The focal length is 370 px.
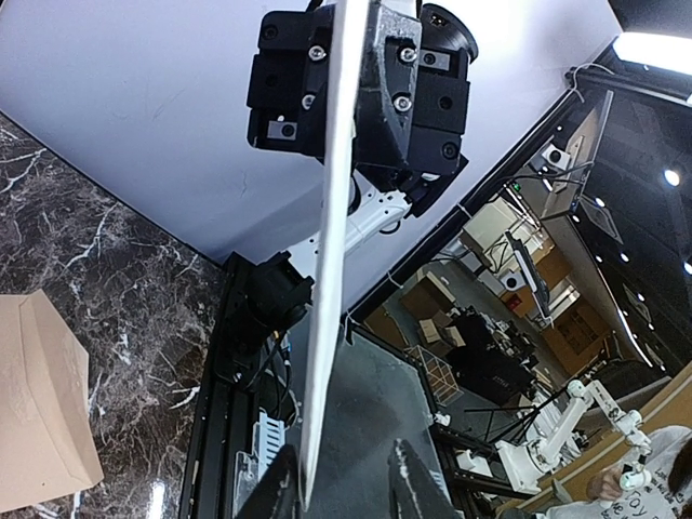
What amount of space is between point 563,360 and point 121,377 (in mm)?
5481

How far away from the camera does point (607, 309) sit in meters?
4.499

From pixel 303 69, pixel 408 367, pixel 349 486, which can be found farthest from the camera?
pixel 408 367

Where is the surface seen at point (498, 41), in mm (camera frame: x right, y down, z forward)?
(292, -394, 543)

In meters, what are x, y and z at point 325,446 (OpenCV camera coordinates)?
(-0.015, 0.267, 0.493)

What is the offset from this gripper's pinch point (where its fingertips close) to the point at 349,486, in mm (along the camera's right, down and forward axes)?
(16, 262, 365)

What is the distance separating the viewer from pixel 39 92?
49.2 cm

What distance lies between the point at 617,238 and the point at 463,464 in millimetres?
5486

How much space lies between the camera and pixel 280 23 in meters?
0.142

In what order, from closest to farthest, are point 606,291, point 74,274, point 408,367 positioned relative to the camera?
point 74,274, point 408,367, point 606,291

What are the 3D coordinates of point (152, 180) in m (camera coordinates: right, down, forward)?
(-0.334, -0.148, 0.610)

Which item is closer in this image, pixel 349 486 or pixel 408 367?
pixel 349 486

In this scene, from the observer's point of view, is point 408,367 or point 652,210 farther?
point 652,210

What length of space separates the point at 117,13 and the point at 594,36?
902 millimetres

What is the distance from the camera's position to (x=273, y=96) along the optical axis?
0.159 m

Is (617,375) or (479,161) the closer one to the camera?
(479,161)

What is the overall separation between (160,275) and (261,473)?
31.5cm

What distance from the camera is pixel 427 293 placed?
3609 millimetres

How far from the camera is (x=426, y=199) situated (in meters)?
0.542

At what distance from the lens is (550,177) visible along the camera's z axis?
2.094 feet

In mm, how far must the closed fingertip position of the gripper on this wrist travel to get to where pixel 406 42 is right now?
146

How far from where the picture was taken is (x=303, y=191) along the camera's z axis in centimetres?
65.8

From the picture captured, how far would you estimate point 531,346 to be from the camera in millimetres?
3691

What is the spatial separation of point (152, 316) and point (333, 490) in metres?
0.334

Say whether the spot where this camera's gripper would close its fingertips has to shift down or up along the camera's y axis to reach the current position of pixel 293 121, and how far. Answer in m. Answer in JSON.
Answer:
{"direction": "up", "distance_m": 0.120}

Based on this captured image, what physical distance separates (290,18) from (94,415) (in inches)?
14.64

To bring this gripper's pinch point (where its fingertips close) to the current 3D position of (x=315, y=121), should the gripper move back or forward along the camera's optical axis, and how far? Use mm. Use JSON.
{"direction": "forward", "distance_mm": 35}
